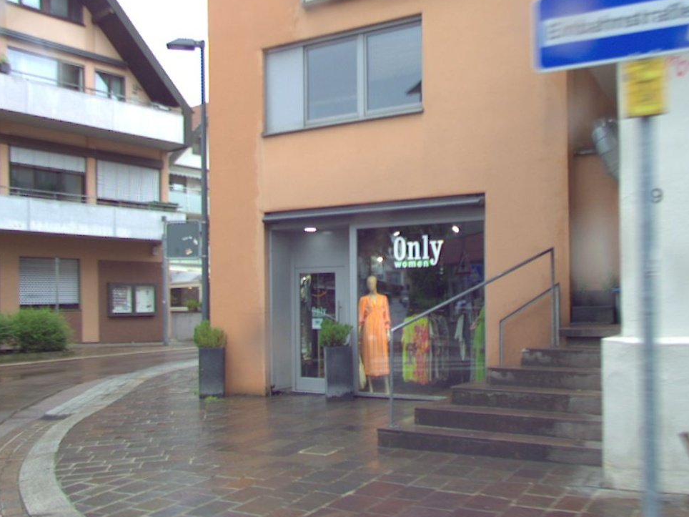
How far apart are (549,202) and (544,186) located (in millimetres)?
213

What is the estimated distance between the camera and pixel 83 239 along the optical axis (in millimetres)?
23790

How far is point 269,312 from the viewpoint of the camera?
38.3 feet

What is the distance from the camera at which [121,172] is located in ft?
86.9

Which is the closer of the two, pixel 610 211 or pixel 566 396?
pixel 566 396

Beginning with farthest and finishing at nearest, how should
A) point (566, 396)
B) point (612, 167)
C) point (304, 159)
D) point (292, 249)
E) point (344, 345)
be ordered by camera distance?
point (292, 249) → point (304, 159) → point (344, 345) → point (612, 167) → point (566, 396)

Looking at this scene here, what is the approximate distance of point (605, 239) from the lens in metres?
9.45

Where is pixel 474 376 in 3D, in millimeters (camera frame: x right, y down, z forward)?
(2244, 1979, 12240)

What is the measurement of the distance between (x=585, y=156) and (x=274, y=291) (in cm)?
519

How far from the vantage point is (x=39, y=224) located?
22.4 meters

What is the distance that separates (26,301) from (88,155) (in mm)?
5477

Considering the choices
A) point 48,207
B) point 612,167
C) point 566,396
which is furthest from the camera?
point 48,207

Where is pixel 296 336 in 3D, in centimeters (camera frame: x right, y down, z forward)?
(-81, 130, 1207)

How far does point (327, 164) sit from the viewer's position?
11.1 metres

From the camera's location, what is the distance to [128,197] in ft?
87.3

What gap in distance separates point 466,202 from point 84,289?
18607 mm

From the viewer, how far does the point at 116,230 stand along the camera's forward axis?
79.8 feet

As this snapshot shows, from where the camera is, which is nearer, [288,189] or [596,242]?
[596,242]

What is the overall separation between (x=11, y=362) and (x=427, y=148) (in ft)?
47.7

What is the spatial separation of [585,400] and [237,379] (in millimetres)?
6710

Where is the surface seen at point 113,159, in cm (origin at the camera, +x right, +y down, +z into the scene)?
(-840, -350, 2608)

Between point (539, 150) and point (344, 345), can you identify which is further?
point (344, 345)

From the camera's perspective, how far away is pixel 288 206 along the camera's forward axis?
11438 millimetres
